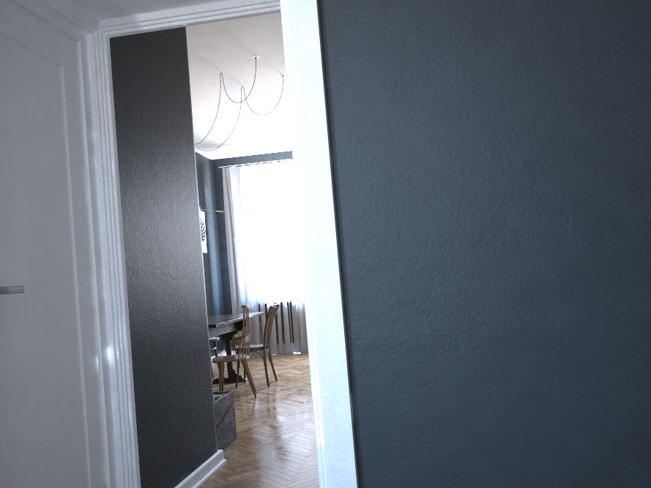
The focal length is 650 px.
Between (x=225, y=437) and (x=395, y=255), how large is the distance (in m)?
3.01

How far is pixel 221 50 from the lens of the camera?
5.42 m

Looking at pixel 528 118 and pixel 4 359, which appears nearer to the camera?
pixel 528 118

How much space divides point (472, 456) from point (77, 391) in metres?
1.62

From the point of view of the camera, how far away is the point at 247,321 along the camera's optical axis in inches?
245

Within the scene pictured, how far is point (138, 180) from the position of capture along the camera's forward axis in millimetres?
3140

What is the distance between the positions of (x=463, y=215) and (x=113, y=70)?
2.05 metres

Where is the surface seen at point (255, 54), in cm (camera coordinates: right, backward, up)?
(-59, -557, 162)

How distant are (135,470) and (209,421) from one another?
1056 millimetres

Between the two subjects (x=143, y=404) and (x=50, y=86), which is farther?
(x=143, y=404)

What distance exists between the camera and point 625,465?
1519 millimetres

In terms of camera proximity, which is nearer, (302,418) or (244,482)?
(244,482)

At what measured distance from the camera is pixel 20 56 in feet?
7.72

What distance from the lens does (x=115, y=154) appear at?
2.80 m

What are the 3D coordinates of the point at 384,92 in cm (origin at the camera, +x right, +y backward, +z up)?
(15, -165, 38)

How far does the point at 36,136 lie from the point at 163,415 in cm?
148

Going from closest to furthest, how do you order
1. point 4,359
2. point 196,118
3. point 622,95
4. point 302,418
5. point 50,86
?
point 622,95 → point 4,359 → point 50,86 → point 302,418 → point 196,118

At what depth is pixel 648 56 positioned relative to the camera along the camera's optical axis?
154 cm

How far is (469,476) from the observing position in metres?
1.58

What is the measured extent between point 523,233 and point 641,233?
27 centimetres

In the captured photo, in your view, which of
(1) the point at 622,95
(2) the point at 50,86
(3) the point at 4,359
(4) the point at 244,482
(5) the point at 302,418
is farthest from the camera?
(5) the point at 302,418

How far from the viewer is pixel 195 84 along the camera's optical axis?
247 inches

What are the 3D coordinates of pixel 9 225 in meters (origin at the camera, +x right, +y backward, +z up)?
(-1.07, -2.21, 0.06)
